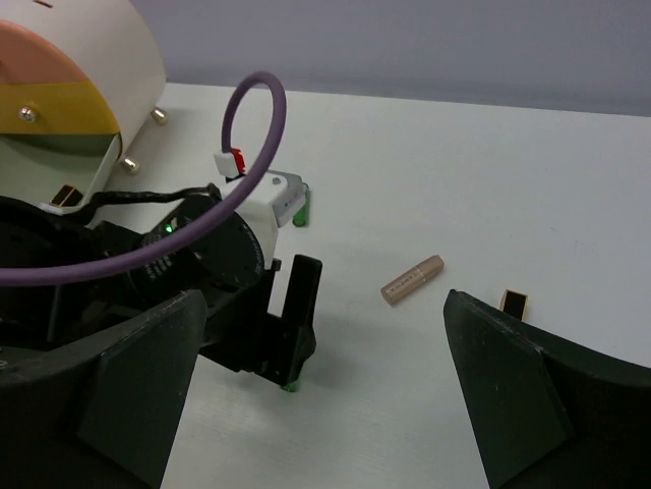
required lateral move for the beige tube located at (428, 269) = right
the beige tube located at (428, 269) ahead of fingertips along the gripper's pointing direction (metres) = 0.195
